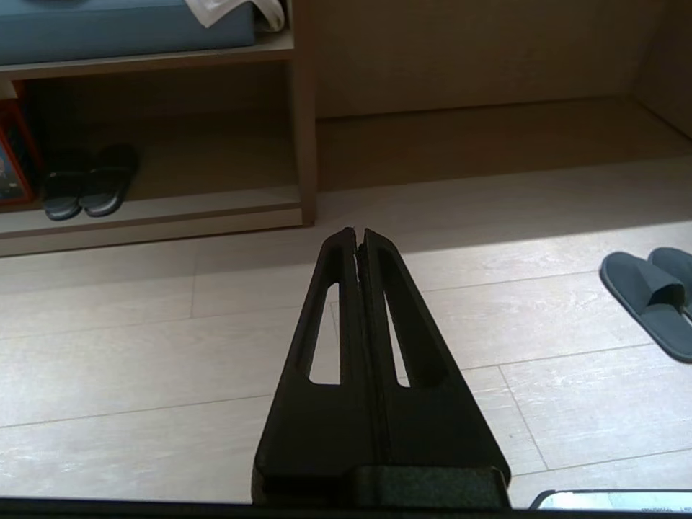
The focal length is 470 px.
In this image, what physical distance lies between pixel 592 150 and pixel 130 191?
4.261 feet

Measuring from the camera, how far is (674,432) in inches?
31.57

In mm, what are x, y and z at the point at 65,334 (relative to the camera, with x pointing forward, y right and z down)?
(899, -564, 151)

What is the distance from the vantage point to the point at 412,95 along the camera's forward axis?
1.530 m

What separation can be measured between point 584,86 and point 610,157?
1.210 feet

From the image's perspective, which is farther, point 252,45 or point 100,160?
point 100,160

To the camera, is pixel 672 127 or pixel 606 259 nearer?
pixel 606 259

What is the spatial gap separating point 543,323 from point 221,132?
968 mm

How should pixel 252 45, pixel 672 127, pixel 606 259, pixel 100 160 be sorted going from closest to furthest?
pixel 252 45, pixel 606 259, pixel 100 160, pixel 672 127

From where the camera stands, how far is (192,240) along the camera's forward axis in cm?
110.8

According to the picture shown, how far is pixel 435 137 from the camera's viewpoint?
1457mm

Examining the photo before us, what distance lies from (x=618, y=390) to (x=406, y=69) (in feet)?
3.496

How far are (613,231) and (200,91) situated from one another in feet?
3.826

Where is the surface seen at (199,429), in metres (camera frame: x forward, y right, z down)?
(0.771, -0.249, 0.287)

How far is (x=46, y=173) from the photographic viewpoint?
1107 mm

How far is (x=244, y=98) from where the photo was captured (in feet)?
4.569

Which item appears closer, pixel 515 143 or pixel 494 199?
pixel 494 199

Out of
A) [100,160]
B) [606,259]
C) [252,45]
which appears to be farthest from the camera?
[100,160]

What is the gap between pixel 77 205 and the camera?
104.6 centimetres

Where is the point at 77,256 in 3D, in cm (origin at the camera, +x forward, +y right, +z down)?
(106.0, -63.3, -0.8)

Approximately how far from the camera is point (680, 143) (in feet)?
4.765

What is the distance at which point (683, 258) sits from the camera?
103.3cm

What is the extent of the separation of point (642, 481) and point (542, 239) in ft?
1.872
